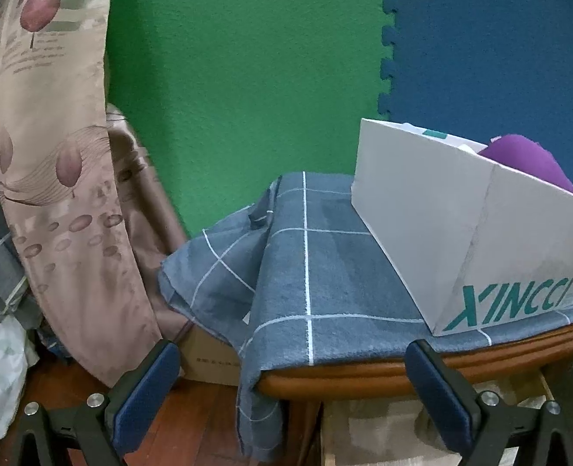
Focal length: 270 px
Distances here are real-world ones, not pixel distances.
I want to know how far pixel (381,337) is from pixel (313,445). 25.1 cm
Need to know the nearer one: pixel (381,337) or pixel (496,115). pixel (381,337)
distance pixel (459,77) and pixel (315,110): 32.2 cm
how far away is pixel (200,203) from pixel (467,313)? 57.1 cm
